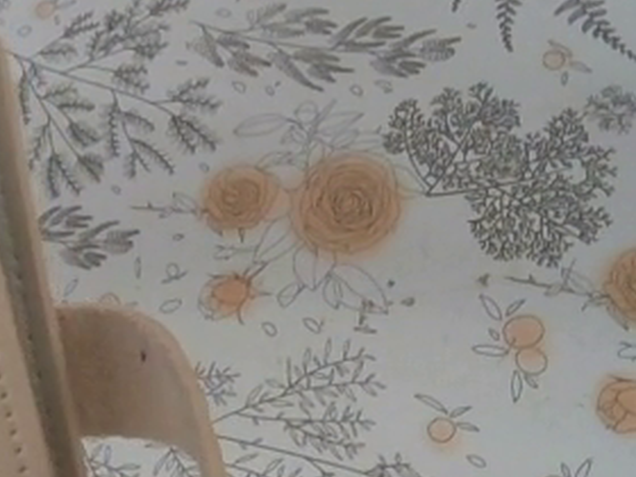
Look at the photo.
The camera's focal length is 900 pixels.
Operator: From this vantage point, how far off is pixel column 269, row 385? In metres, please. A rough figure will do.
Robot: Close to 0.32 metres.
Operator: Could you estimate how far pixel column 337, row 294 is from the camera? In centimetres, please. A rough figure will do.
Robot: I'd say 32 centimetres.
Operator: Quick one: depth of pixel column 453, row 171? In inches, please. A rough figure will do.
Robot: Pixel column 453, row 171 sits about 13 inches away.
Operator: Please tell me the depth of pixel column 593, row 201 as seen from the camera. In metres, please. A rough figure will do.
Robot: It's 0.32 metres away.
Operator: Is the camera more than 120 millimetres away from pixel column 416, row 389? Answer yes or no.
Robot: Yes.
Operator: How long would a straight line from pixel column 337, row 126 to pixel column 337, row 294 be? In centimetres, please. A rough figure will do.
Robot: My estimate is 7 centimetres.
